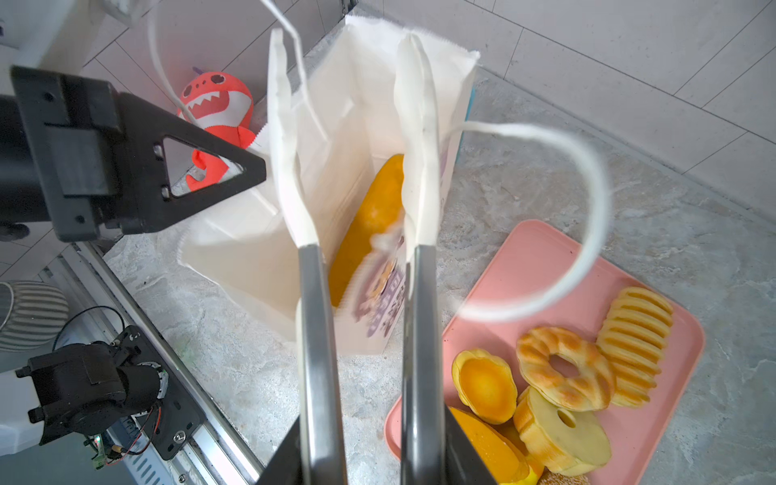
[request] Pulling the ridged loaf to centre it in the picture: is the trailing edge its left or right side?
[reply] right
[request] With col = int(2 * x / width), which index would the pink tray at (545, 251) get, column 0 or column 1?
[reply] column 1
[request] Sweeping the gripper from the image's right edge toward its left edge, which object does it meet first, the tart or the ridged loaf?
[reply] the ridged loaf
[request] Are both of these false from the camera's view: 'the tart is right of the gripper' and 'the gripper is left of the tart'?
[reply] no
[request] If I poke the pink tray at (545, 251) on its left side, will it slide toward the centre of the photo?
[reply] no
